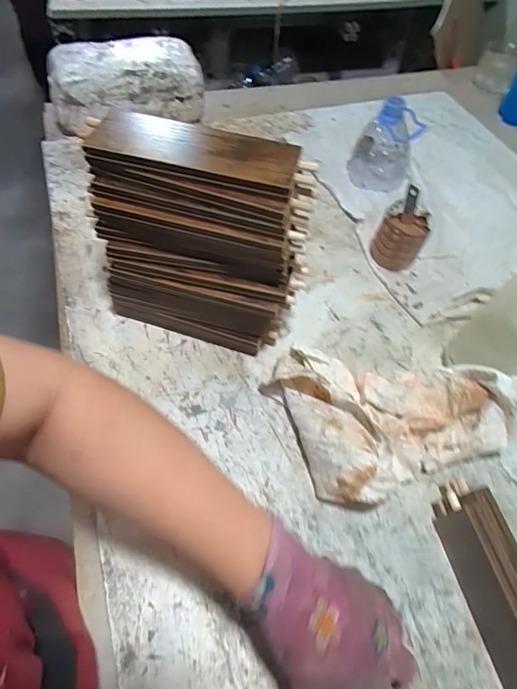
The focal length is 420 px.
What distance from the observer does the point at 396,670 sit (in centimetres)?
29.4

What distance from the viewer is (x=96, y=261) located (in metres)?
0.58

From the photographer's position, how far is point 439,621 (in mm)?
366

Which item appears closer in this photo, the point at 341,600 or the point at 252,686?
the point at 341,600

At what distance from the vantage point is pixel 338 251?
622mm

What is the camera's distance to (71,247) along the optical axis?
1.947 feet

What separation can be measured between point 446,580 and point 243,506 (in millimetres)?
238

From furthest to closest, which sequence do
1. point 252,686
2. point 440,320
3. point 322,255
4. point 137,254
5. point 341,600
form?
1. point 322,255
2. point 440,320
3. point 137,254
4. point 252,686
5. point 341,600

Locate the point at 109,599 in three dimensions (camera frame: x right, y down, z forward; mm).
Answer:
(-128, 219, 357)

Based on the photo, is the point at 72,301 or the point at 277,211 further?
the point at 72,301

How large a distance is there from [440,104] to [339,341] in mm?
668

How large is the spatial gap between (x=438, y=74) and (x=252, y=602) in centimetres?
112.2

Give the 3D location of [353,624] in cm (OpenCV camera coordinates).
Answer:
(6.4, 19.0, 28.1)

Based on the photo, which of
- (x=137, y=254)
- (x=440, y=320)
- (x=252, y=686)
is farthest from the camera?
(x=440, y=320)

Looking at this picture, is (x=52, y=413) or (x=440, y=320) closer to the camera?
(x=52, y=413)

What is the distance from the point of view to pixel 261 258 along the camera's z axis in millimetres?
391

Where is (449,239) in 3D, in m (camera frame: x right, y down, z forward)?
(0.290, -0.159, 0.632)

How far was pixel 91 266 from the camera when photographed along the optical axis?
1.894 feet

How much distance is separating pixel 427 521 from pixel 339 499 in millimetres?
98

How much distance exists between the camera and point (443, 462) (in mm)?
434

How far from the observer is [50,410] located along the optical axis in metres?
0.26

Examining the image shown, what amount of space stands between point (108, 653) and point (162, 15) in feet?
5.32

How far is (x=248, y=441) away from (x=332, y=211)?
0.41 m
